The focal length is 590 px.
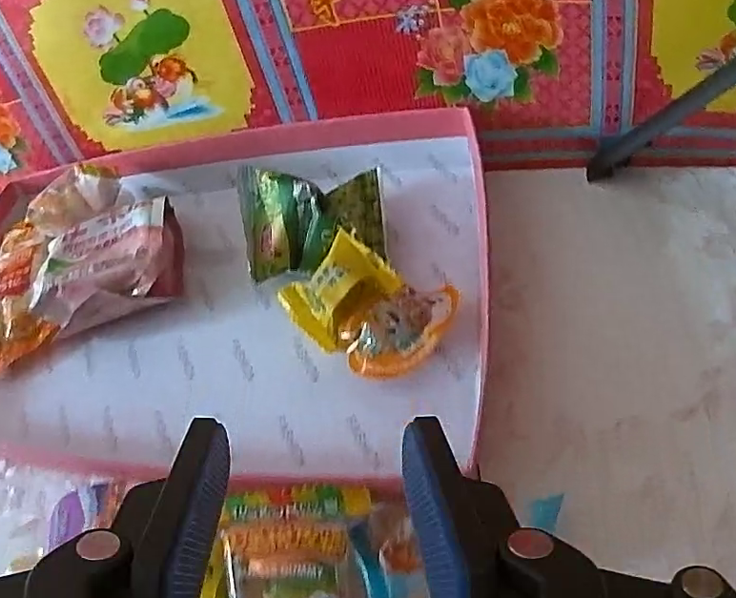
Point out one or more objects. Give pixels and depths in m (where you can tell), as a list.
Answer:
- white counter (652,368): 0.191 m
- pink tray (482,311)

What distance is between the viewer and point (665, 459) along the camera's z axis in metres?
0.169

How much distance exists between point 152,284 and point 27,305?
3.09 inches

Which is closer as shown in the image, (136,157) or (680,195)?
(680,195)

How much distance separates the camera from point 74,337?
255 millimetres

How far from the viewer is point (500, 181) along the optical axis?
0.270m

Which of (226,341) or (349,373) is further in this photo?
(226,341)

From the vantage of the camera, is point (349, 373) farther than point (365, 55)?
No

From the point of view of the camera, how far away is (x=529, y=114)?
251 mm

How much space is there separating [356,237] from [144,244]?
9.1cm

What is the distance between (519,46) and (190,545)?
0.731 feet

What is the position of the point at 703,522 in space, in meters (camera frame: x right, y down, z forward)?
(0.106, 0.070, 0.152)

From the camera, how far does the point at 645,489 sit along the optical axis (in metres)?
0.165

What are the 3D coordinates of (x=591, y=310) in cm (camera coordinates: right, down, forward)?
(8.6, 0.5, 21.3)

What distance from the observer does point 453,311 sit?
202mm

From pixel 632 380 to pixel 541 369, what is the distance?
1.34 inches

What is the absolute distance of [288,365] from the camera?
0.222 m

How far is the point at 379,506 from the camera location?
0.161 metres
